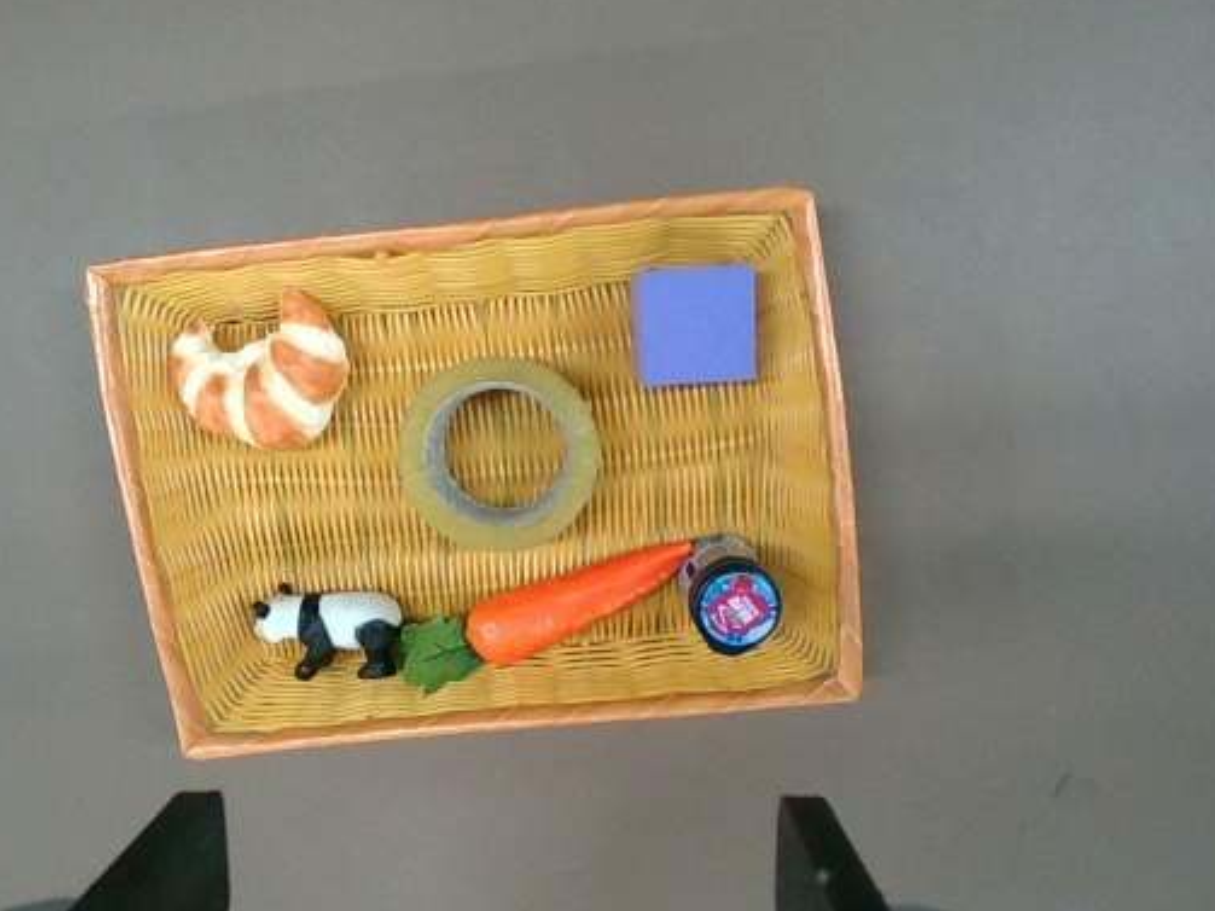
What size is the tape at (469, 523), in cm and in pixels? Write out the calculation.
Actual size ≈ 11.0 cm
Endpoints: (402, 454), (597, 454)
Apparent size = 597 − 402 = 195 px
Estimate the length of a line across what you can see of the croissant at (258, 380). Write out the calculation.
Actual size ≈ 9.6 cm
Endpoints: (188, 407), (344, 348)
Apparent size = √((344 − 188)² + (407 − 348)²) = 167 px
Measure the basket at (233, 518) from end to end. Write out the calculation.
Actual size ≈ 39.7 cm
Endpoints: (129, 519), (845, 439)
Apparent size = √((845 − 129)² + (519 − 439)²) = 720 px
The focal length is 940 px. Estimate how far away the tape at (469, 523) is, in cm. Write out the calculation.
Distance from the camera = focal length × actual size ÷ apparent size = 940 × 11.0 ÷ 195 = 53.0 cm
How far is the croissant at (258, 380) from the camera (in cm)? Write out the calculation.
Distance from the camera = focal length × actual size ÷ apparent size = 940 × 9.6 ÷ 167 = 54.0 cm
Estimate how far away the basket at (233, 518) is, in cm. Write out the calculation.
Distance from the camera = focal length × actual size ÷ apparent size = 940 × 39.7 ÷ 720 = 51.8 cm
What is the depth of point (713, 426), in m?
0.564
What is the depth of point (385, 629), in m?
0.556
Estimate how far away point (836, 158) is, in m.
0.547
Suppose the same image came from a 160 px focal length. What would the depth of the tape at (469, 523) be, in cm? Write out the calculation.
Distance from the camera = focal length × actual size ÷ apparent size = 160 × 11.0 ÷ 195 = 9.0 cm
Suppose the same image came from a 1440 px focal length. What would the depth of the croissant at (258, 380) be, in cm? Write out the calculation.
Distance from the camera = focal length × actual size ÷ apparent size = 1440 × 9.6 ÷ 167 = 82.8 cm
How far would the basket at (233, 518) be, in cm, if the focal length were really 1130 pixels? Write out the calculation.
Distance from the camera = focal length × actual size ÷ apparent size = 1130 × 39.7 ÷ 720 = 62.3 cm
